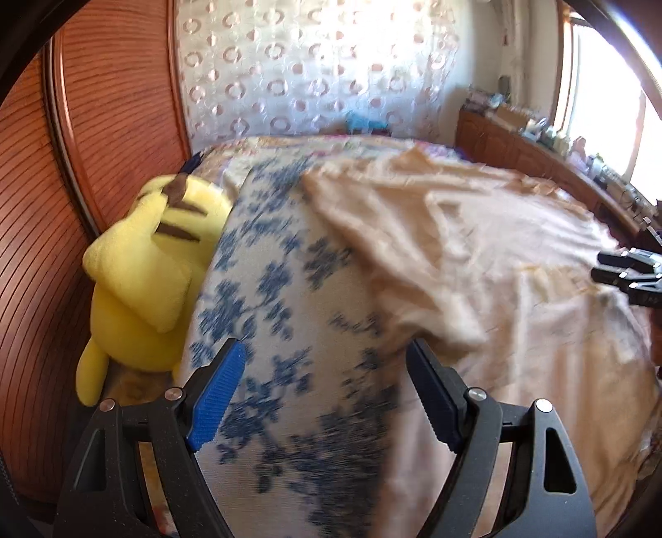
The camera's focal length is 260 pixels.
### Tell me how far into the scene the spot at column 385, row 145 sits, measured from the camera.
116.9 cm

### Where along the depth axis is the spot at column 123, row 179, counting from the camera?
53.6 cm

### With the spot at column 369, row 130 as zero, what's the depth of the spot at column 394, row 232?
-144.3 cm

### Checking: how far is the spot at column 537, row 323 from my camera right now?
14.6 cm

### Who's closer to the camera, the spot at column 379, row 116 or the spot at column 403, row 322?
the spot at column 403, row 322

